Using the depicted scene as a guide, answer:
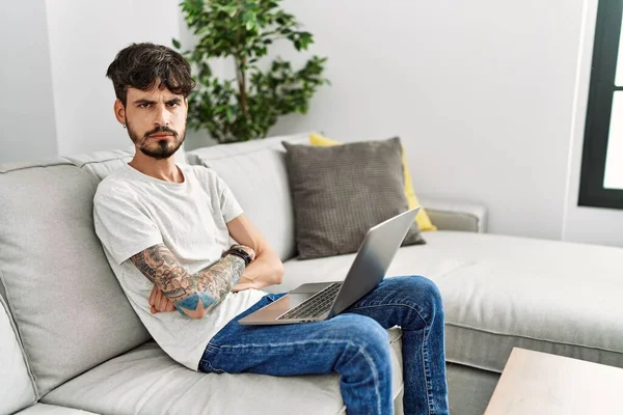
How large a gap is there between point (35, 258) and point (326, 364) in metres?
0.69

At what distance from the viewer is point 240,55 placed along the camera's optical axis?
2709 mm

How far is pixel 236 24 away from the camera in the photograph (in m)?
2.56

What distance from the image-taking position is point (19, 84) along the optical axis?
1.91 metres

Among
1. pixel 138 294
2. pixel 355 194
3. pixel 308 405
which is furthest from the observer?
pixel 355 194

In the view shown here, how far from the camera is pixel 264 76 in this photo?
312cm

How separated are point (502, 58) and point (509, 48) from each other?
0.05 m

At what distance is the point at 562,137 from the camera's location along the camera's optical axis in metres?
2.64

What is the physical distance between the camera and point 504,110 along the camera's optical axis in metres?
2.73

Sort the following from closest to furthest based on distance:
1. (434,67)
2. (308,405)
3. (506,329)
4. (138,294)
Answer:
1. (308,405)
2. (138,294)
3. (506,329)
4. (434,67)

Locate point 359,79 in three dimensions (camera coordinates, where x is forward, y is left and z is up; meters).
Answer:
(3.02, -0.24, 0.65)

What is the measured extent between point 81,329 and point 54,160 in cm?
45

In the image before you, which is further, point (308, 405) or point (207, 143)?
point (207, 143)

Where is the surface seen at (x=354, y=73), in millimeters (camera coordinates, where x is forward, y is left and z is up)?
(3023, -219, 683)

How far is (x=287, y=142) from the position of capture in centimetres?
241

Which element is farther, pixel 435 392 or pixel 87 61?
pixel 87 61

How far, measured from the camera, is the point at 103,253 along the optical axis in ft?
4.84

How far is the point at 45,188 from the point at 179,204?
0.32 m

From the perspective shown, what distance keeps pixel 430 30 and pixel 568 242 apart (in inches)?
45.6

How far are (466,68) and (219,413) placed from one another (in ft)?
6.92

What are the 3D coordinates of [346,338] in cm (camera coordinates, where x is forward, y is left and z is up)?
(127, -7, -28)

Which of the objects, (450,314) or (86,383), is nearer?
(86,383)

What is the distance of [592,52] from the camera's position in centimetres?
264
